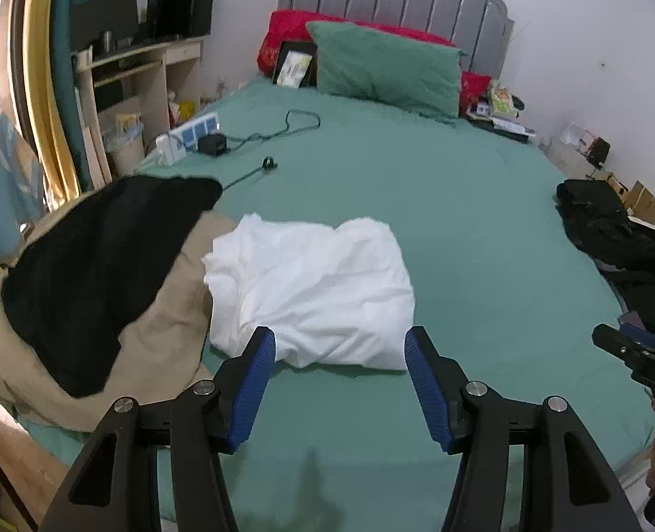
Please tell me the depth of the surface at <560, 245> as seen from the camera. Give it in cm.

53.1

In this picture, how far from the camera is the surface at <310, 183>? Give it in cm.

55.2

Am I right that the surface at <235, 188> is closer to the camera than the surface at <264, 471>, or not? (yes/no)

no

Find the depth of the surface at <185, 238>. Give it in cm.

30.7

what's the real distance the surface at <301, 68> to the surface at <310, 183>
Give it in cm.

90.9

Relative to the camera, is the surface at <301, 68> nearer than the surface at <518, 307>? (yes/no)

no

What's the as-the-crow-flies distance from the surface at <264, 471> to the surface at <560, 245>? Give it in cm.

73.2

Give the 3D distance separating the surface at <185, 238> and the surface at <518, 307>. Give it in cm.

48.4

